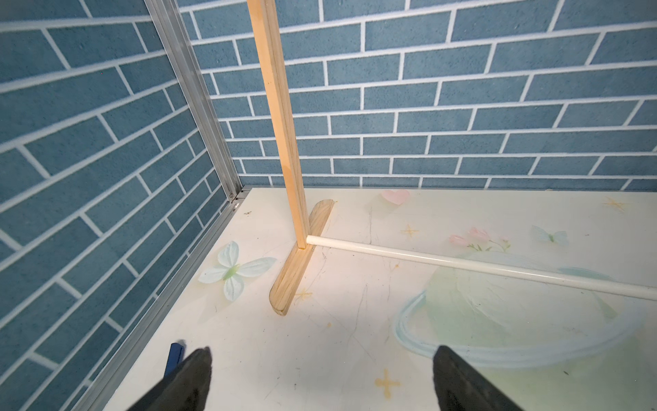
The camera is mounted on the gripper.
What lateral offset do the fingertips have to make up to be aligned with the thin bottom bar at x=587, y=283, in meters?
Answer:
0.323 meters right
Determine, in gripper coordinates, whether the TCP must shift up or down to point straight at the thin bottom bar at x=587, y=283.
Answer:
Down
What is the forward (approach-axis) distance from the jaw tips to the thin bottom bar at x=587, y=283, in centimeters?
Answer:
Approximately 15.3 centimeters
